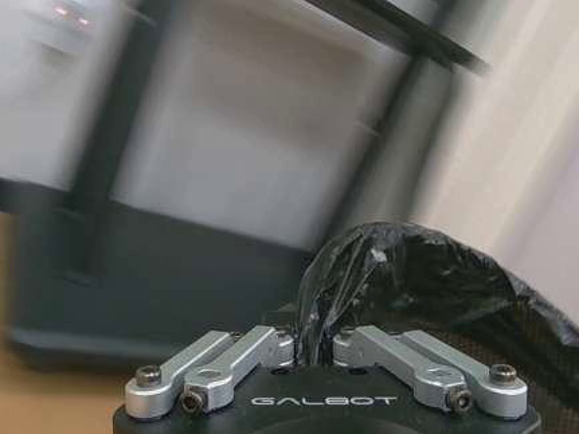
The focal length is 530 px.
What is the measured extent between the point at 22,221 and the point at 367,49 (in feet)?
2.439

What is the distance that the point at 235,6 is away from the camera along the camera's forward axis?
0.961 metres

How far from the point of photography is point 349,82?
3.689 feet

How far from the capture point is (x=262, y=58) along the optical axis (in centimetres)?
102.6

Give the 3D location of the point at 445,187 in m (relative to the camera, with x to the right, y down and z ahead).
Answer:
(0.339, -0.064, 1.155)

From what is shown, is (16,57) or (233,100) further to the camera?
(233,100)

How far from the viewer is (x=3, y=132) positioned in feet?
2.942

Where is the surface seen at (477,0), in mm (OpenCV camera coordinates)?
(383, -441, 1066)

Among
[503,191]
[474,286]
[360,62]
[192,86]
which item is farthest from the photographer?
[503,191]

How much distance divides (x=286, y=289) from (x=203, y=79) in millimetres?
426

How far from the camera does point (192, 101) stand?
1.008 m

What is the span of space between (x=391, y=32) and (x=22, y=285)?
69.1cm

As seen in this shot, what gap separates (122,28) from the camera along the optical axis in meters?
0.768

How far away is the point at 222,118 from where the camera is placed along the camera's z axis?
1.048 meters

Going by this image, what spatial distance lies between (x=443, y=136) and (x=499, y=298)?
709 mm

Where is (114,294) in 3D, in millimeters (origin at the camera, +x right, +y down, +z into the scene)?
(-236, 105, 712)

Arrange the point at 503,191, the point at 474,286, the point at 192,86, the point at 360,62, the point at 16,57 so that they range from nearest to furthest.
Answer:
1. the point at 474,286
2. the point at 16,57
3. the point at 192,86
4. the point at 360,62
5. the point at 503,191

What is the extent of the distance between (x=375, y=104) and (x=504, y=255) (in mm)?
544

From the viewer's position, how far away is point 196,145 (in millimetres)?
1051

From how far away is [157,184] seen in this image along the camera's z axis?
105.4 centimetres

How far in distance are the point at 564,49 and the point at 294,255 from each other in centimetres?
72.8

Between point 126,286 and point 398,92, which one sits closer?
point 126,286

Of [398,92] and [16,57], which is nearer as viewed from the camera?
[16,57]
